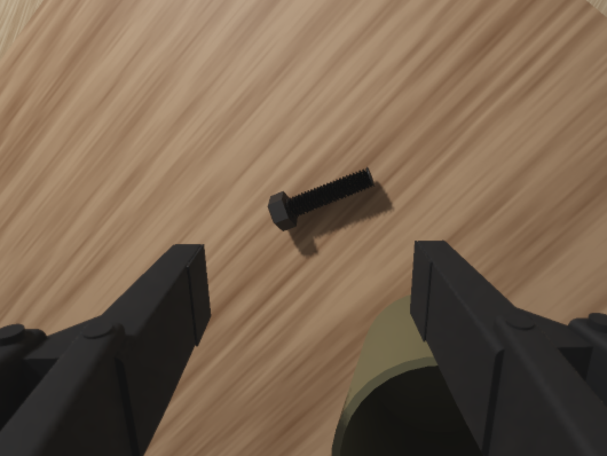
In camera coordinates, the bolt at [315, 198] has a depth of 222 mm.
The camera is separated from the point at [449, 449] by 206 mm.
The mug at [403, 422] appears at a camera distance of 226 mm.
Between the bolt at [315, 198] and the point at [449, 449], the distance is 146 mm.
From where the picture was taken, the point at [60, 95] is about 277 mm away.
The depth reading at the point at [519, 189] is 209 mm.
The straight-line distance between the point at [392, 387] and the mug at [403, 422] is 20 mm.
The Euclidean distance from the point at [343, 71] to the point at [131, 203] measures 157 mm.
